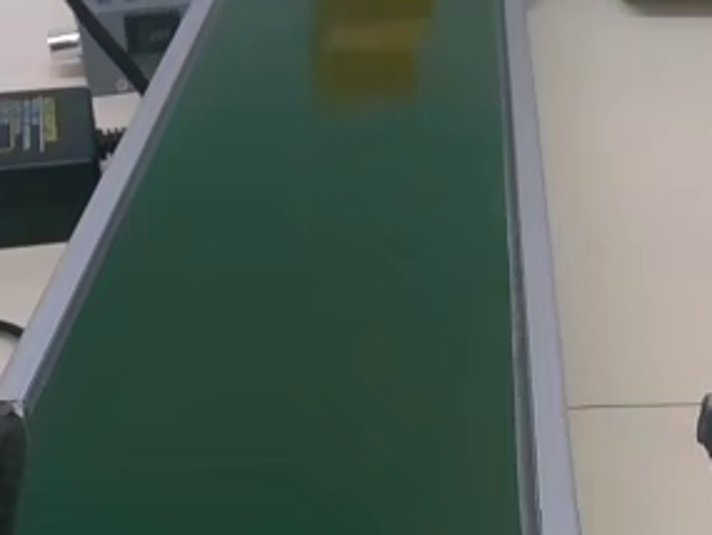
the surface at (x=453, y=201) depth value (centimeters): 22
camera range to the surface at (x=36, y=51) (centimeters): 44
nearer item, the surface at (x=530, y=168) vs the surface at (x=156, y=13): surface at (x=530, y=168)
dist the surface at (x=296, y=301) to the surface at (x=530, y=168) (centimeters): 7
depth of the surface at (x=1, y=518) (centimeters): 9
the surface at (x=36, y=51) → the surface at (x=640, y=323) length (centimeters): 29
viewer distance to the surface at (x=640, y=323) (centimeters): 30
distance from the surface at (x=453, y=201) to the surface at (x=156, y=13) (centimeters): 22
